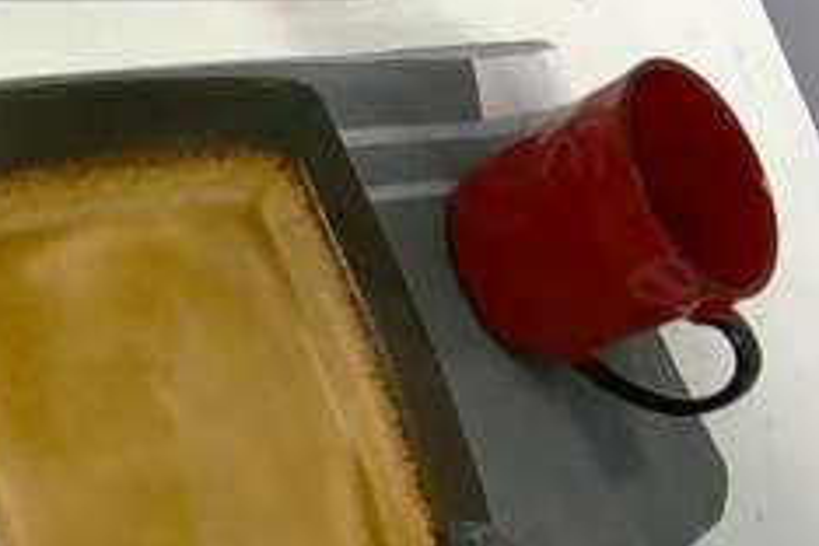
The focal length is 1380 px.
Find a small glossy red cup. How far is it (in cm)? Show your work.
Position in the image: (628, 222)
Edge pixels: (506, 342), (767, 185)
Size in pixels = √((767 - 506)² + (342 - 185)²) = 305 px
Real size ≈ 10.9 cm
Distance = focal length · real size / size in pixels = 1380 · 10.9 / 305 = 49.3 cm
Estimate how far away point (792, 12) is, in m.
0.809
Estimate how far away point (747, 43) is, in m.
0.742
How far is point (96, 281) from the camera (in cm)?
39.0
